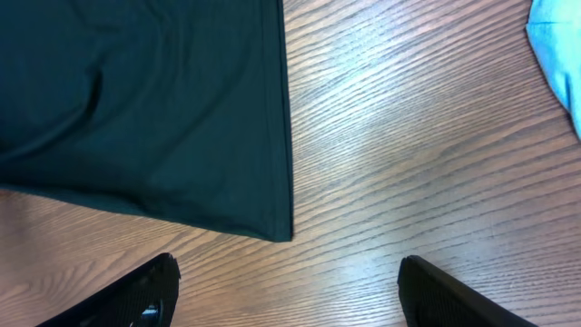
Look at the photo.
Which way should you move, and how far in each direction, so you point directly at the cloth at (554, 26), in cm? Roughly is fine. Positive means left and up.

(-18, 7)

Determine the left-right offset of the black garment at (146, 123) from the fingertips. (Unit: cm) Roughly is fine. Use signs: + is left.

17

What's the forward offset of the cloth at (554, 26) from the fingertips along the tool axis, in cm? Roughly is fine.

14

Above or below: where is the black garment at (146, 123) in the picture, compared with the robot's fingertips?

above

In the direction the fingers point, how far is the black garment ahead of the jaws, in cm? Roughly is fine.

26

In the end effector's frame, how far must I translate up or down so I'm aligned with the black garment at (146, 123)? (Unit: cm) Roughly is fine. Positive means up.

-3

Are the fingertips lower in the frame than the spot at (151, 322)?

no

